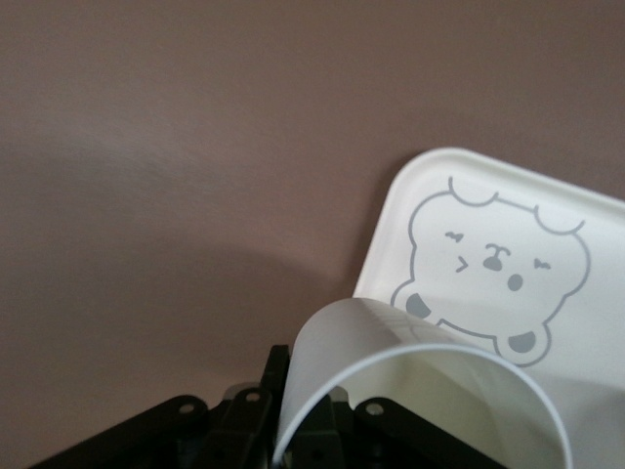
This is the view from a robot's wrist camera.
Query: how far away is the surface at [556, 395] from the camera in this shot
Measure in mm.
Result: 211
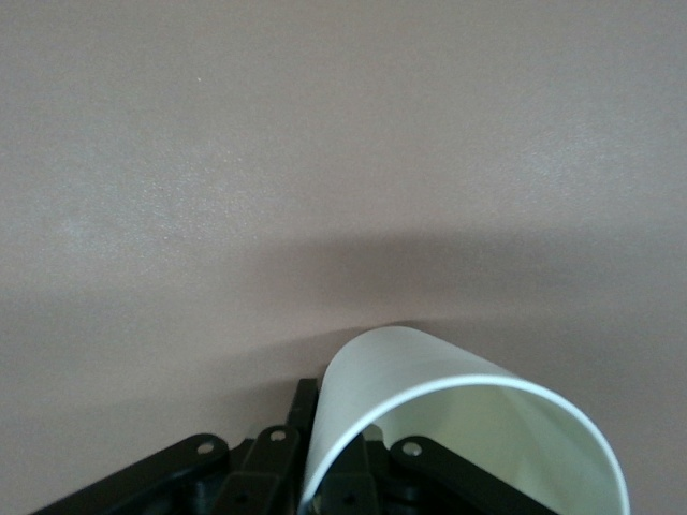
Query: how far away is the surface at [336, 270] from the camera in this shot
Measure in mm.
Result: 175
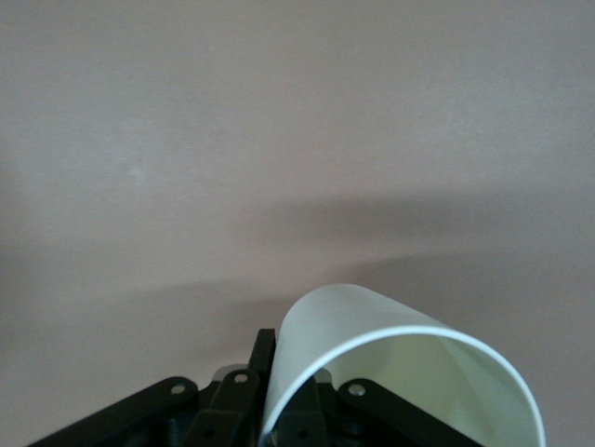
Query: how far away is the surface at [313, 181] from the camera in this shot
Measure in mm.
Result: 252
